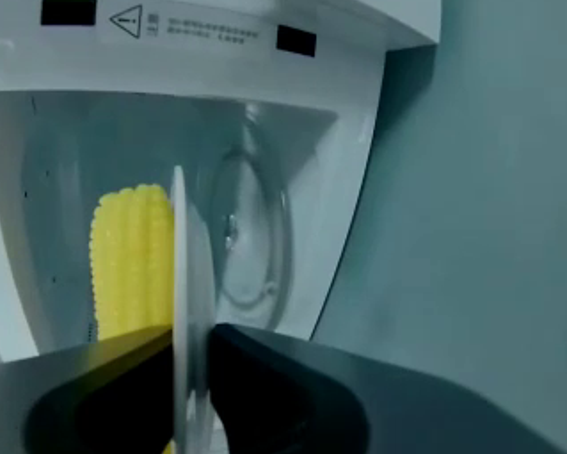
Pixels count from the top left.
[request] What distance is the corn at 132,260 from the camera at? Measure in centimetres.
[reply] ~9.6 centimetres
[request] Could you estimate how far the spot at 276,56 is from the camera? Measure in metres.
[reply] ~0.106 metres
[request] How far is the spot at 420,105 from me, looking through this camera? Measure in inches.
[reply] ~5.8 inches
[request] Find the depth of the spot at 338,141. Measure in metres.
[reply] ~0.150 metres
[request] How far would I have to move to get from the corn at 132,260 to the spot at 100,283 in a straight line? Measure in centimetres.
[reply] ~1.9 centimetres
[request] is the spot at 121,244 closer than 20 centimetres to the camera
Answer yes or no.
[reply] yes
